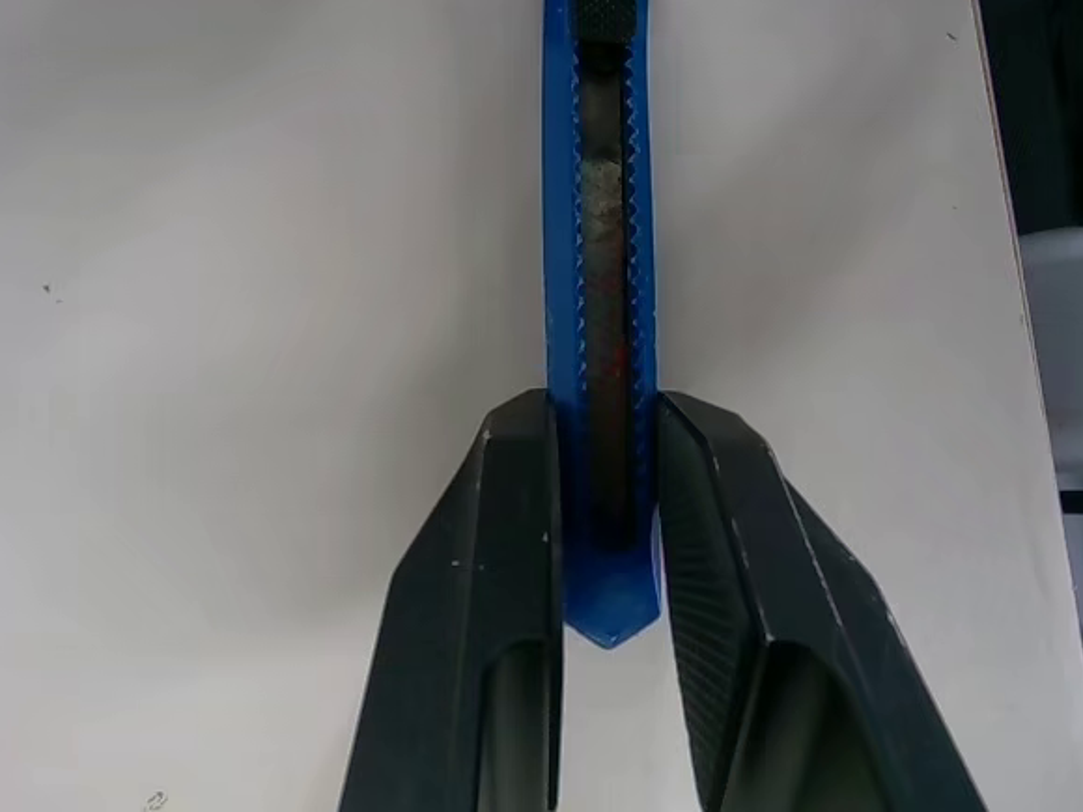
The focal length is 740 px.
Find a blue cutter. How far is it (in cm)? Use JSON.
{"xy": [598, 252], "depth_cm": 9.4}
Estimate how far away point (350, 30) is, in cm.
10.5
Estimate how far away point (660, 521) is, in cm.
8.9
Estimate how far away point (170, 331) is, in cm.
10.0
